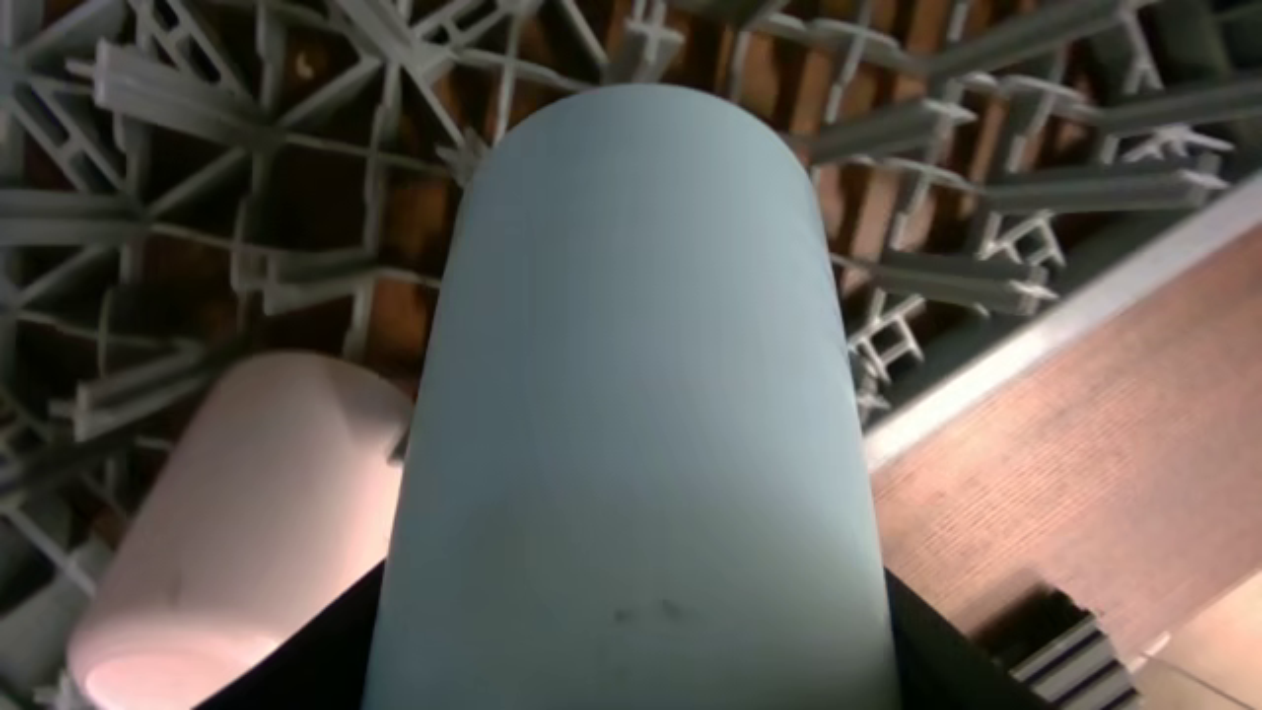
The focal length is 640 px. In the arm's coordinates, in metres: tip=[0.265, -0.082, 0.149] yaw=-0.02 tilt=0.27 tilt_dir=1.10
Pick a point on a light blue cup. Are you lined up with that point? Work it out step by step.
Light blue cup: at (641, 395)
Spot straight below the gripper: (578, 370)
Offset right in the image ≈ -0.001 m
Offset up in the image ≈ 0.034 m (as if seen from straight overhead; perspective puts the point's pixel below the landing spot)
Image right, in the arm's axes = (cos(yaw), sin(yaw)) = (cos(-0.02), sin(-0.02)) = (1.000, -0.020)
Image up, in the arm's axes = (-sin(yaw), cos(yaw)) = (0.020, 1.000)
Move = offset right × image right + offset up × image up = -0.001 × (1.000, -0.020) + 0.034 × (0.020, 1.000) = (0.000, 0.034) m
Goal = tip + move = (0.265, -0.082) + (0.000, 0.034) = (0.265, -0.048) m
Length of the move = √(0.000² + 0.034²) = 0.034 m
Lined up (within 0.02 m)? 0.034 ≥ 0.02, so no
